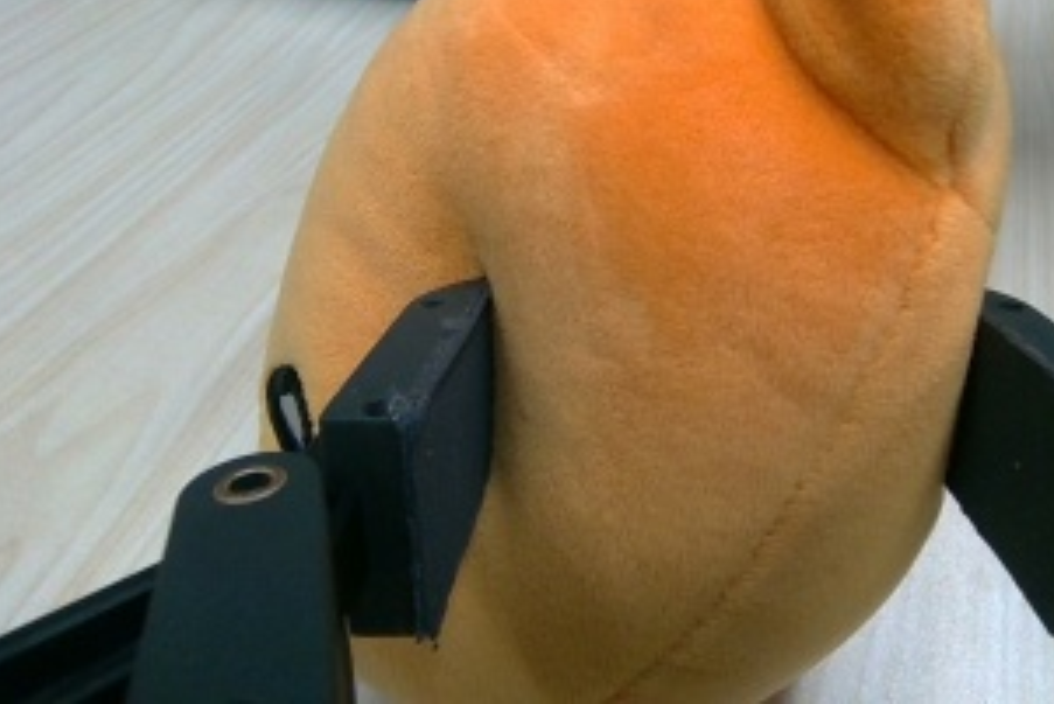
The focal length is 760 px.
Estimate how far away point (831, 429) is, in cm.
7.5
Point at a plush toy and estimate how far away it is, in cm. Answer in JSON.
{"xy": [674, 131], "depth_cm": 7.7}
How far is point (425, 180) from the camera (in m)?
0.09
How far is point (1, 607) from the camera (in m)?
0.15
